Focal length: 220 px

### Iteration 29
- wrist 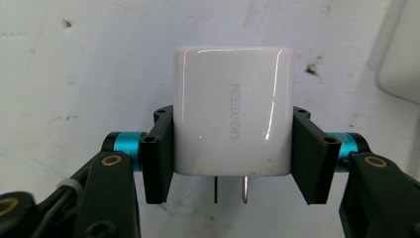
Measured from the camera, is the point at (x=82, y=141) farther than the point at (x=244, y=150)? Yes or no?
Yes

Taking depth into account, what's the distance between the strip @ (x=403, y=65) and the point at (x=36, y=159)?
My estimate is 9.0 in.

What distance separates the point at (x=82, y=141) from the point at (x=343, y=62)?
Roughly 6.7 in.


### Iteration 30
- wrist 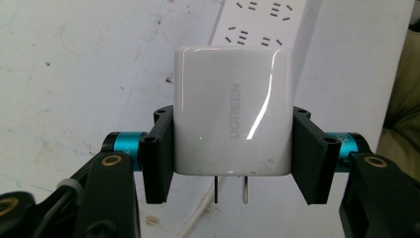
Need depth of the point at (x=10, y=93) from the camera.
It's 10.4 in away.


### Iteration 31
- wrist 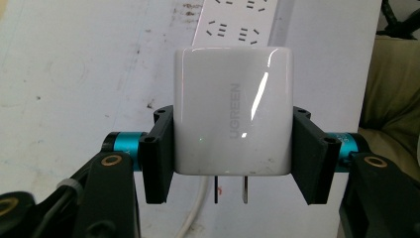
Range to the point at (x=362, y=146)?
3.1 in from the camera.

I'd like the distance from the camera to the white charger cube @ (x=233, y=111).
Close to 3.4 in.

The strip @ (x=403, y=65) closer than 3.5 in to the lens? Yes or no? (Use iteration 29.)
No

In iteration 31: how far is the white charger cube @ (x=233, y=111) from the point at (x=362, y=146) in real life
About 2.0 in apart.

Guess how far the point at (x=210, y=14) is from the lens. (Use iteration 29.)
That's 5.3 in.

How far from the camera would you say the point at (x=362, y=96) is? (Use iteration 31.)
Close to 10.4 in.

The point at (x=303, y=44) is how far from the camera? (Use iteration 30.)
The point at (x=303, y=44) sits about 10.3 in away.

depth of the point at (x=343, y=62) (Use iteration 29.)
The depth is 5.3 in.

